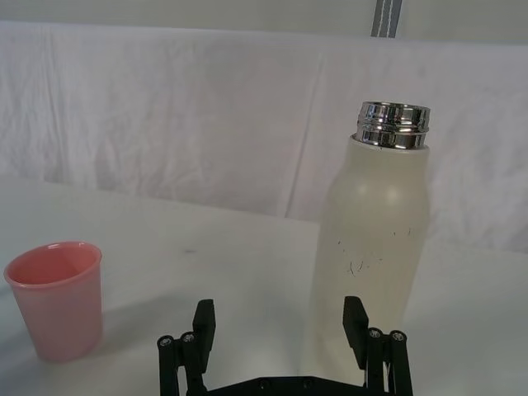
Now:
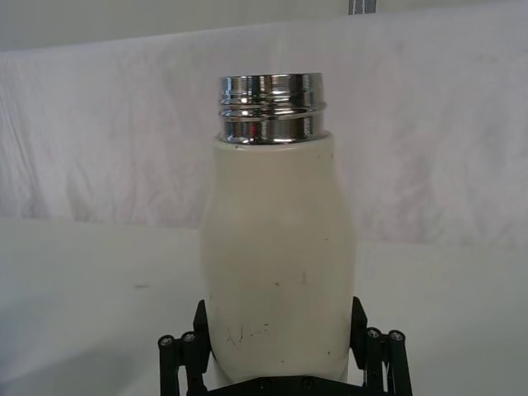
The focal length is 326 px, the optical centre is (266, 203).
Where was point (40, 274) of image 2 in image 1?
[89, 234]
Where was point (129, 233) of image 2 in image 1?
[159, 206]
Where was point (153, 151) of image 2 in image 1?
[187, 134]
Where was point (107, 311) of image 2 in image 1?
[162, 269]
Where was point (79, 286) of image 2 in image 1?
[129, 248]
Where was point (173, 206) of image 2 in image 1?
[198, 186]
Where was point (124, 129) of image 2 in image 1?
[162, 111]
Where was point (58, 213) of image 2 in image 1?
[82, 181]
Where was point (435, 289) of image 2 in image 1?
[432, 274]
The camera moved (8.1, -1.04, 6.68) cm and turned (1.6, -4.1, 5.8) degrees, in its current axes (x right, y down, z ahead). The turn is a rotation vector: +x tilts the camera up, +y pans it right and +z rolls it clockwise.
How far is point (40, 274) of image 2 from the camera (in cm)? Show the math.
In image 1: (89, 234)
Lens distortion: small
Without the rotation = (89, 234) rotated by (-1.6, 4.1, -5.8) degrees = (122, 258)
Parallax in x = 122 - 40 = 82 px
Pixels from centre = 122 - 266 = -144 px
Depth = (focal length * move right - pixels from centre * move ahead) / parallax = (326 * 8.1 - (-144) * 6.68) / 82 = (2640.6 - (-961.92)) / 82 = 3602.52 / 82 = 43.9 cm
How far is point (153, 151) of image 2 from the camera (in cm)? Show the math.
In image 1: (187, 134)
Lens distortion: small
Without the rotation = (187, 134) rotated by (-1.6, 4.1, -5.8) degrees = (206, 151)
Parallax in x = 206 - 153 = 53 px
Pixels from centre = 206 - 266 = -60 px
Depth = (focal length * move right - pixels from centre * move ahead) / parallax = (326 * 8.1 - (-60) * 6.68) / 53 = (2640.6 - (-400.8)) / 53 = 3041.4 / 53 = 57.4 cm
